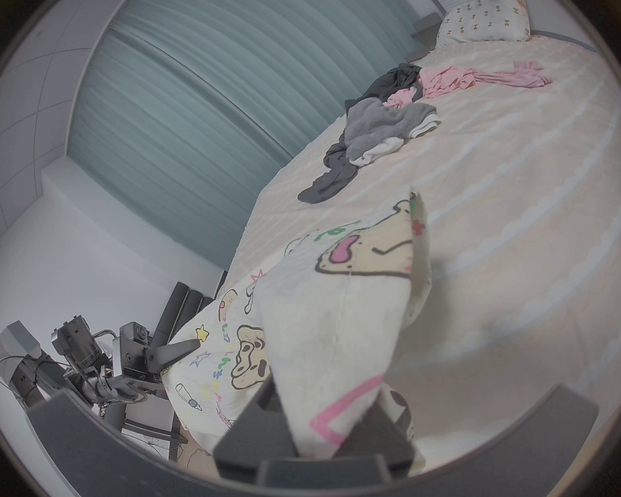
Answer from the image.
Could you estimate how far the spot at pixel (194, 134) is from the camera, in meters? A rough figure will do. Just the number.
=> 1.19
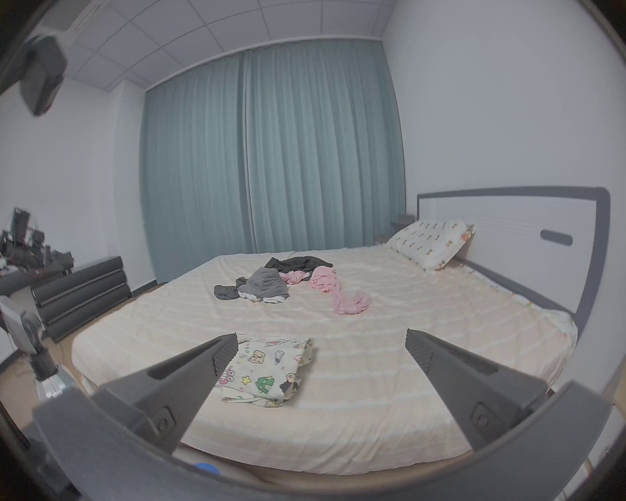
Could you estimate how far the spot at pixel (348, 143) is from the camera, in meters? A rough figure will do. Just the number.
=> 1.65
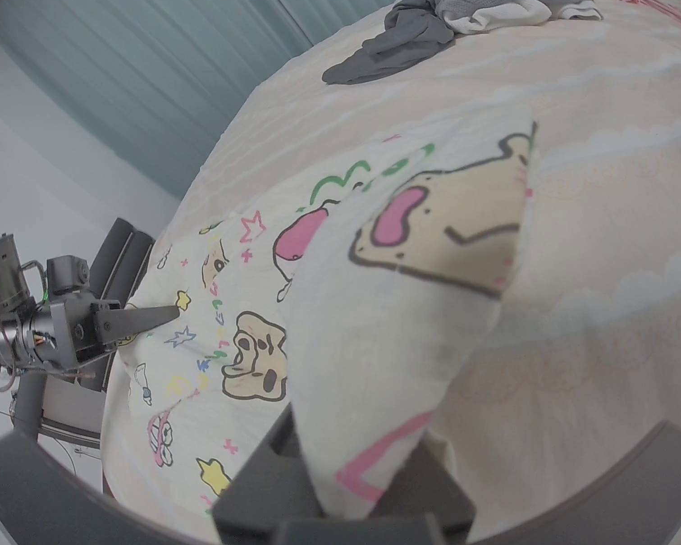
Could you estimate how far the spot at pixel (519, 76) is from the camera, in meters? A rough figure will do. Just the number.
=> 0.12
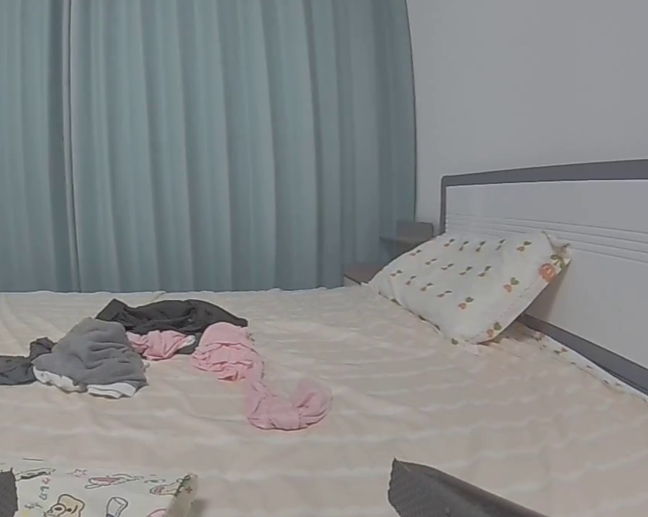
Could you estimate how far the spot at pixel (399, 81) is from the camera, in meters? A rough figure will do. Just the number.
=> 1.94
